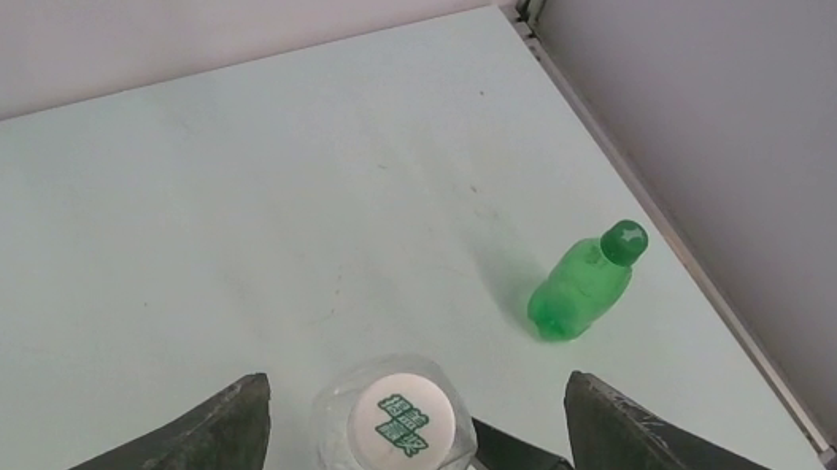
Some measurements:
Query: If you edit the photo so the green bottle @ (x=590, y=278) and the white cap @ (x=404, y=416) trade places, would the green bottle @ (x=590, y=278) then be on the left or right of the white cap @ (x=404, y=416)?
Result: Left.
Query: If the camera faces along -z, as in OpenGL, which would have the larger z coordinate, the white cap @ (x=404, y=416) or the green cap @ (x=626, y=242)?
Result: The white cap.
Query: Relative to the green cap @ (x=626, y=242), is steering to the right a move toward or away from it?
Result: Toward.
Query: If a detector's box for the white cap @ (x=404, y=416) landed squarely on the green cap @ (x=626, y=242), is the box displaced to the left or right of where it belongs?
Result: Right.
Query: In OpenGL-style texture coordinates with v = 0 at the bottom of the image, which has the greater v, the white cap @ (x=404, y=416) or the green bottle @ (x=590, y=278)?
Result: The green bottle.
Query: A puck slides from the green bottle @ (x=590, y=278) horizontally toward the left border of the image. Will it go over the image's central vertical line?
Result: Yes.
